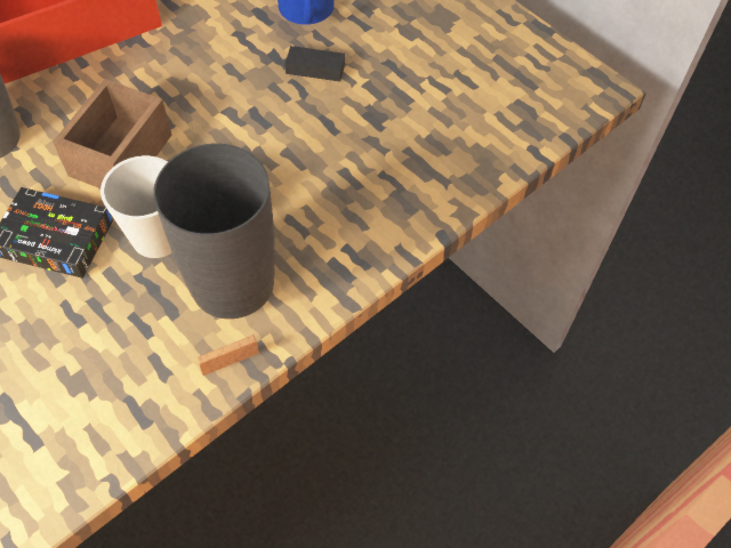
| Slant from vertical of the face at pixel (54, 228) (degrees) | 90 degrees |
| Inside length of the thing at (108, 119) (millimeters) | 78 millimeters |
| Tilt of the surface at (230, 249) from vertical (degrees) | 1 degree |
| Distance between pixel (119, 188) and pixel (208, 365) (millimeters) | 191 millimeters |
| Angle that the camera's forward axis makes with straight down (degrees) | 32 degrees |
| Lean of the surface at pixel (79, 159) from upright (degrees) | 0 degrees |
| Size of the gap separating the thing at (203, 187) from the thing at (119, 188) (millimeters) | 12 millimeters |
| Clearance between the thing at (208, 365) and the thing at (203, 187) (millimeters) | 32 millimeters |
